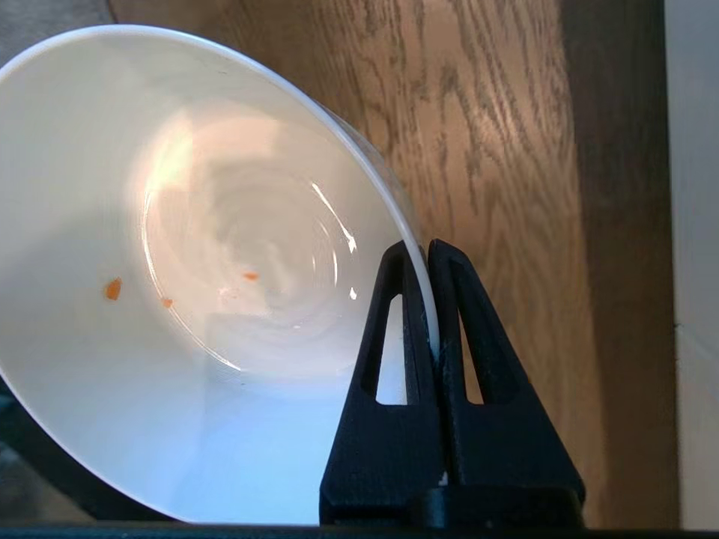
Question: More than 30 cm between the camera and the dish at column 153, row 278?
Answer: No.

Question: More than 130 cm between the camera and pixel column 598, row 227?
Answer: No.

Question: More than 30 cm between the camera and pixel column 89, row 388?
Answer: No.

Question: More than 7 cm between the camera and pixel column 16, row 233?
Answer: Yes.

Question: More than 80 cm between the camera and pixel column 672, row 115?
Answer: No.

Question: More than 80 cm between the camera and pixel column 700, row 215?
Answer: No.

